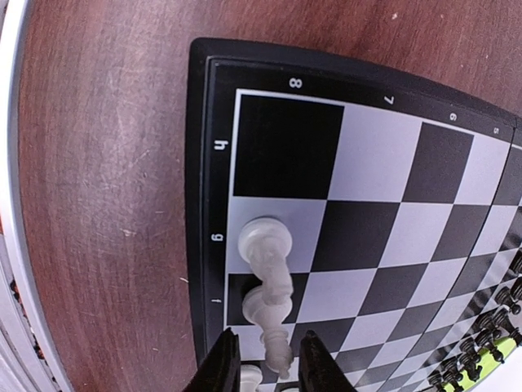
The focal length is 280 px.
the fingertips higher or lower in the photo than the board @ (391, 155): lower
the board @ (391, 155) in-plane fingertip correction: right: 4 centimetres, up: 6 centimetres
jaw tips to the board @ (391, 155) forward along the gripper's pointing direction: 2 centimetres
